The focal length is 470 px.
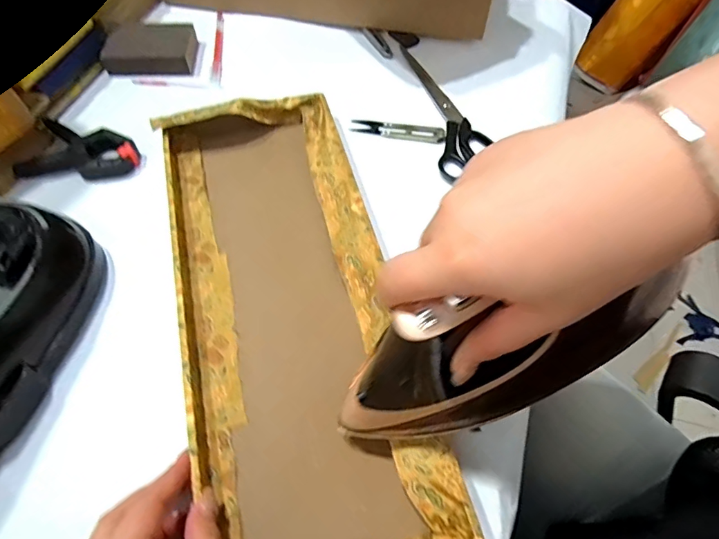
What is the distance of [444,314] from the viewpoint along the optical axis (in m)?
0.228

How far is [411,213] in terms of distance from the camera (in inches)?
18.77

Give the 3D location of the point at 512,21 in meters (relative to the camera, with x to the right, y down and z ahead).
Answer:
(0.204, -0.331, 0.623)

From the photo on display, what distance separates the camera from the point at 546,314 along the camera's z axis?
0.680 feet

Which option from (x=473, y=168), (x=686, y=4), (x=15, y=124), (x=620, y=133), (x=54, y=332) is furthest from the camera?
(x=686, y=4)

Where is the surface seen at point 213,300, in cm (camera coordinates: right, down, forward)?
(-12.4, 2.7, 39.7)

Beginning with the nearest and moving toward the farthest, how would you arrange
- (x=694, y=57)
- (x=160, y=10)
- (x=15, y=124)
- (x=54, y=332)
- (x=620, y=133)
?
(x=620, y=133), (x=54, y=332), (x=15, y=124), (x=160, y=10), (x=694, y=57)

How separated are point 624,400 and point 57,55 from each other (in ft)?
2.314

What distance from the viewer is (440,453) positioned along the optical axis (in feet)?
1.034

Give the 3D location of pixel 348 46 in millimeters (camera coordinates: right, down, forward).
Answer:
(-15, -287, 600)

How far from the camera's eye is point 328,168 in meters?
0.453

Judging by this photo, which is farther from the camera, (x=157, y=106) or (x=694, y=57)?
(x=694, y=57)

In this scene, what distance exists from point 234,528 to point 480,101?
518 mm

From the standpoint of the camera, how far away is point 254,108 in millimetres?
482

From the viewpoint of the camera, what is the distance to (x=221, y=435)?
1.117ft

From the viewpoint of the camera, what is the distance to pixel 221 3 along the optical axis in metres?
0.629

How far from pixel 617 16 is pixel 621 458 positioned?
1504 millimetres

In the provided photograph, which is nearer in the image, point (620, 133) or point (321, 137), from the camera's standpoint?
point (620, 133)

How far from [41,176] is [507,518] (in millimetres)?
512

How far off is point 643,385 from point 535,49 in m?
0.893

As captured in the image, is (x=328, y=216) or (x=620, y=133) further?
(x=328, y=216)

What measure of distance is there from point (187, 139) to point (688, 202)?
0.457m

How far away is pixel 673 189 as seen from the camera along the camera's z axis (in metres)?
0.170
